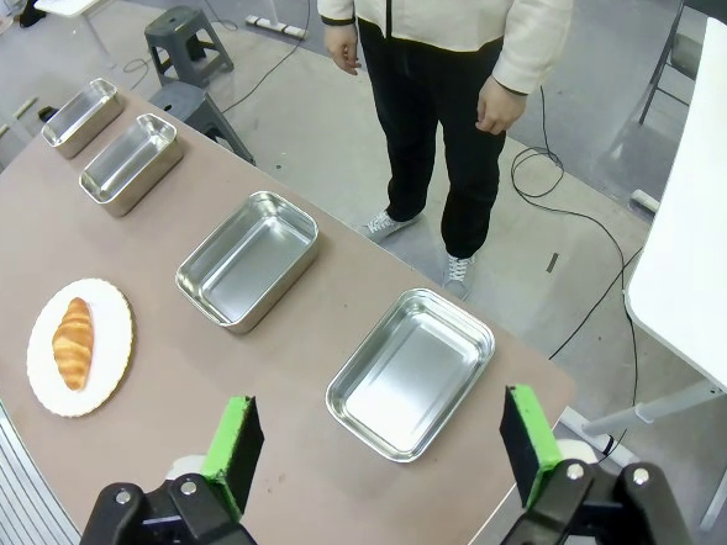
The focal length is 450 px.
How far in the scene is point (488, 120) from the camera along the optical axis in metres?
0.77

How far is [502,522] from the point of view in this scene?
1.21m

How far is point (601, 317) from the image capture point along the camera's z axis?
1.44m

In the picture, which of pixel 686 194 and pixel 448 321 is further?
pixel 686 194

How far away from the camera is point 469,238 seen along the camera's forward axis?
1.42m

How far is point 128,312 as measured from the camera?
592 mm

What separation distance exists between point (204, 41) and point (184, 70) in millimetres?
594

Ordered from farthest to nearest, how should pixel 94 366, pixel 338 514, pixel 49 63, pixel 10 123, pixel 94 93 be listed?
pixel 49 63, pixel 10 123, pixel 94 93, pixel 94 366, pixel 338 514

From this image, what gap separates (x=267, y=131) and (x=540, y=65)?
1587mm

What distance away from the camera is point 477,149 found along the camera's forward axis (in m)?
1.02

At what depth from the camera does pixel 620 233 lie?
5.179 ft

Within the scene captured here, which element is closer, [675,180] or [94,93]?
[675,180]

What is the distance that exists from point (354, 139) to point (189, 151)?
1.27 metres

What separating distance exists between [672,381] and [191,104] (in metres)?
2.01

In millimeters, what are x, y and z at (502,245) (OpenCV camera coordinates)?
(520, -100, 1608)

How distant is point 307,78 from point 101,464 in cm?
208.0

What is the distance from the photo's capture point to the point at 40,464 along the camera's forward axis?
1.671 feet

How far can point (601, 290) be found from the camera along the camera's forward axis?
4.881ft

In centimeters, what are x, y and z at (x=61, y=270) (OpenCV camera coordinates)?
(-53.0, -0.5, 65.7)

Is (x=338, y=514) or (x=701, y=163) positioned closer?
(x=338, y=514)

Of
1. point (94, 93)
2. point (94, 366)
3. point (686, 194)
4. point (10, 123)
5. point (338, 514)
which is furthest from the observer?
point (10, 123)

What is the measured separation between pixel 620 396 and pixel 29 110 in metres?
3.85

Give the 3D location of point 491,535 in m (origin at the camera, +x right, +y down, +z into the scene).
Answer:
(0.406, 0.825, 1.191)
